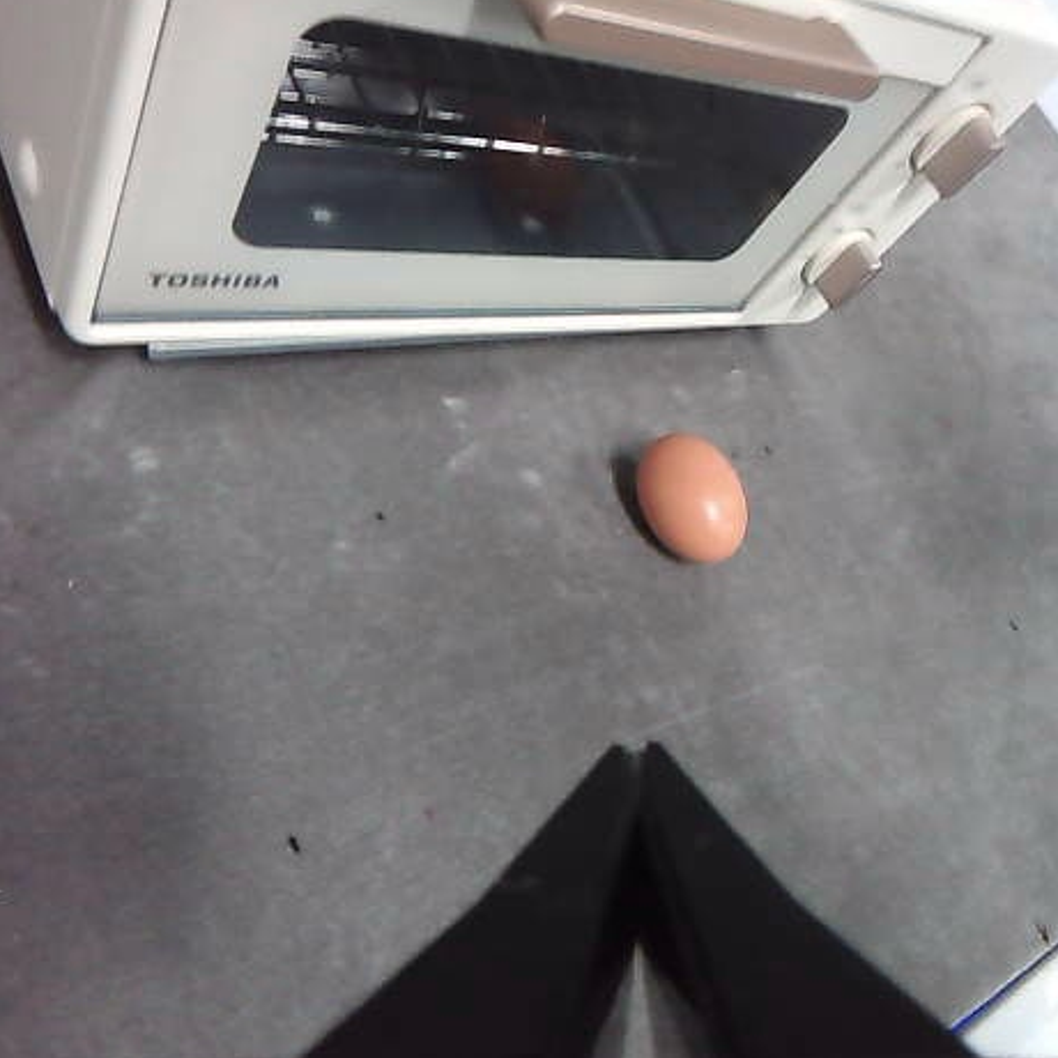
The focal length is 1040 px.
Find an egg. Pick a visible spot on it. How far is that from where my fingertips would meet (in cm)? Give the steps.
Where the fingertips would meet: pixel (646, 772), depth ≈ 12.3 cm
Egg: pixel (691, 497), depth ≈ 43.9 cm
Ahead = object depth − fingertip depth = 43.9 − 12.3 = 31.6 cm
Right of the fingertips ≈ 2.1 cm
Down from the fingertips ≈ -4.0 cm
Distance = √(ahead² + right² + down²) = √(31.6² + 2.1² + (-4.0)²) = 31.9 cm
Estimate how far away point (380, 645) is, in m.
0.360
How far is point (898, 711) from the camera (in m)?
0.479
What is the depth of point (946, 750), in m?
0.483
